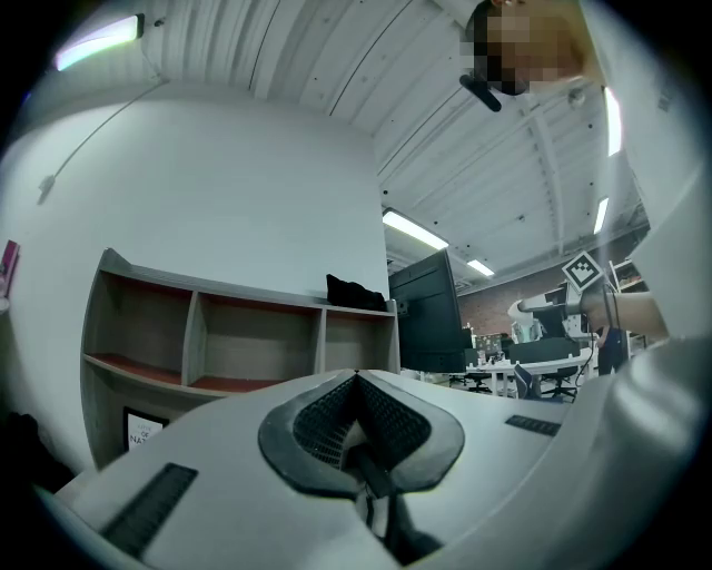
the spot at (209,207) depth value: 0.4 meters.
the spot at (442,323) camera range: 0.9 meters.
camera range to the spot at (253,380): 0.4 meters.
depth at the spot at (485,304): 4.2 meters.
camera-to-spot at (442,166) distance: 1.5 meters.
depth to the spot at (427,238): 2.1 meters.
